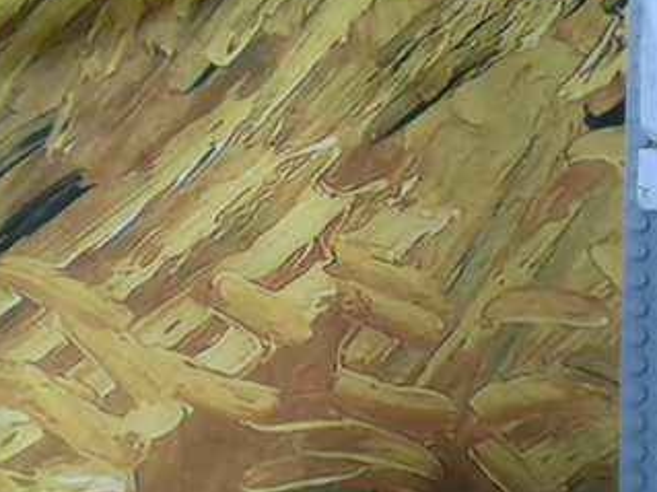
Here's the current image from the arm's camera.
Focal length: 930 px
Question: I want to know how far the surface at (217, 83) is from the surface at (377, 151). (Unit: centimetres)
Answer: 5.2 cm.

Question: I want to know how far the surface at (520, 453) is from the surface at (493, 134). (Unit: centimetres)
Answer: 9.1 cm.

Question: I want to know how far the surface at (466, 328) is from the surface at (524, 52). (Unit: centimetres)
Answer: 8.2 cm.

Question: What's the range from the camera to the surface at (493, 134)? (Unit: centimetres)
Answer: 26.9 cm.

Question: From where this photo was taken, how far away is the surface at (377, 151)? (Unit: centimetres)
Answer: 27.0 cm.

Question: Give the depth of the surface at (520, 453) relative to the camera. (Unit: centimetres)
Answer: 25.9 cm.

